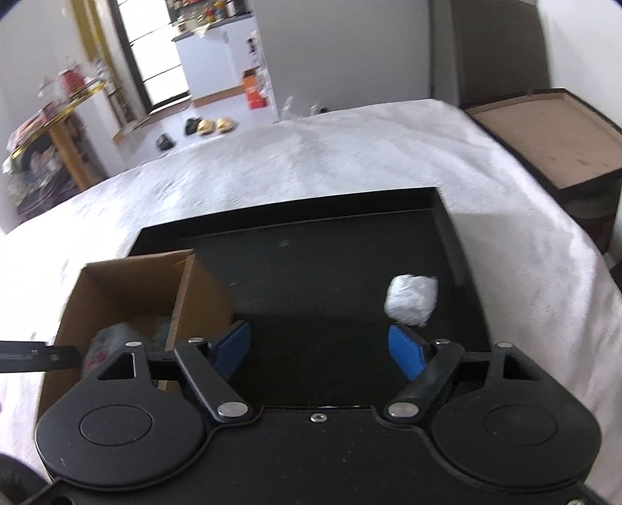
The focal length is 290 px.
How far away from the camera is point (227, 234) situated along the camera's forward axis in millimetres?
352

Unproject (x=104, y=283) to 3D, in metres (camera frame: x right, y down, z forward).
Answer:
(-0.223, 0.029, 0.240)

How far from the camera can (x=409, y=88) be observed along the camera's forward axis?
1.358 metres

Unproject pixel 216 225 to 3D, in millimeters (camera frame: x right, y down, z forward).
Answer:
(-128, -38, 348)

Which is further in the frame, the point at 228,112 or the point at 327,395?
the point at 228,112

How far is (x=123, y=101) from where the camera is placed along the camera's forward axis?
2.173m

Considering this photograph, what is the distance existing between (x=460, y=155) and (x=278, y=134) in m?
0.351

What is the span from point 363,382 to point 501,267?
0.606ft

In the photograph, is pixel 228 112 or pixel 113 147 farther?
pixel 228 112

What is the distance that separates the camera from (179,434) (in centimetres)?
4.5

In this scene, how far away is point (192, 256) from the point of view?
20.7cm

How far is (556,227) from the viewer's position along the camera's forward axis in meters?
0.278

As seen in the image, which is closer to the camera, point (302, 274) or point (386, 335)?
point (386, 335)

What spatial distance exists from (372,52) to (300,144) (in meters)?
1.116

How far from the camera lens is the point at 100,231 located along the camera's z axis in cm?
44.8

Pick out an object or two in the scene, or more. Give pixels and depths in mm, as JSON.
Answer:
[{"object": "black tray", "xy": [318, 264], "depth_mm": 302}, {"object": "crumpled white wad", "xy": [411, 299], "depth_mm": 231}]

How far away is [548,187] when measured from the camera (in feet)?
1.051

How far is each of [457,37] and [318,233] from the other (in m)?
0.619
